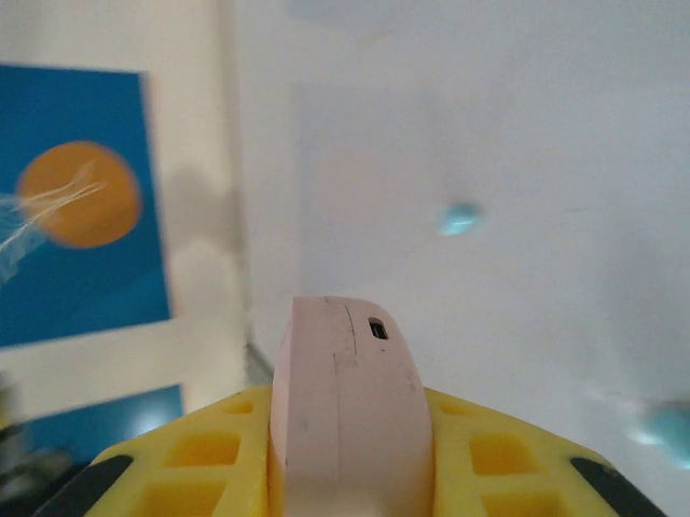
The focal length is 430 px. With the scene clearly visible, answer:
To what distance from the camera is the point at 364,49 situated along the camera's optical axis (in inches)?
12.81

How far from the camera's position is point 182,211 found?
2.384 feet

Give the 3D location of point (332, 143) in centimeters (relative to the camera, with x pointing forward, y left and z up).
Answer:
(39.4, 1.0, 10.7)

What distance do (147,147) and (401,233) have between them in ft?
1.783

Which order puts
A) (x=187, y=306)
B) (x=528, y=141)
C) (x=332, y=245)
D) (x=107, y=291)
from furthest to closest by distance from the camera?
(x=187, y=306), (x=107, y=291), (x=332, y=245), (x=528, y=141)

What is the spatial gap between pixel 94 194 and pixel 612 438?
720mm

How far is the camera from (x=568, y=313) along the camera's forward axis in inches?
7.80

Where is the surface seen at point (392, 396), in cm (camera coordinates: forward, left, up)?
(6.9, -0.8, -2.3)

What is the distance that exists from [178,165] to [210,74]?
0.533 ft

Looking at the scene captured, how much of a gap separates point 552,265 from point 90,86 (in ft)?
2.293

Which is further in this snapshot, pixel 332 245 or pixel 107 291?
pixel 107 291

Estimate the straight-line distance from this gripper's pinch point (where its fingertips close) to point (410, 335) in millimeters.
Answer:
231

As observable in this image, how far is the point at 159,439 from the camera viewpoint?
0.221 ft

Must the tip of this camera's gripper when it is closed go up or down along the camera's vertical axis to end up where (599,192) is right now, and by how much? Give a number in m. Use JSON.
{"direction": "up", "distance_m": 0.062}

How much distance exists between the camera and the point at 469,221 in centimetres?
24.3

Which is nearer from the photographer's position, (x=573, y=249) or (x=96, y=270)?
(x=573, y=249)

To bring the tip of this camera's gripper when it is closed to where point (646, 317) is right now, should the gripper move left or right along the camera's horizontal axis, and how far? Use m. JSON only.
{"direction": "right", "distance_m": 0.120}

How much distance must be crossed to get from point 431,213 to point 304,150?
8.64 inches

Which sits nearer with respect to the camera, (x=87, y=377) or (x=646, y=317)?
(x=646, y=317)

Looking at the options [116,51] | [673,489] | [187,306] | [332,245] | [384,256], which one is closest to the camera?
[673,489]

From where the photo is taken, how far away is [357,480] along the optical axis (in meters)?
0.061

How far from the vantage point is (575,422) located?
20.1 centimetres

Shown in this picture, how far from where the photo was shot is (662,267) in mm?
160

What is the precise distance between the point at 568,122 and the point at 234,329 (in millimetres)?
719

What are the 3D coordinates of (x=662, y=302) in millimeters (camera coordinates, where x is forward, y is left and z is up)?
(161, -123, -17)

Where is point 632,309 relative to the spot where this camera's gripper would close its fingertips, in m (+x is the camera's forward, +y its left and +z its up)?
(0.078, -0.117, 0.013)

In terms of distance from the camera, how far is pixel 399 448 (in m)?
0.065
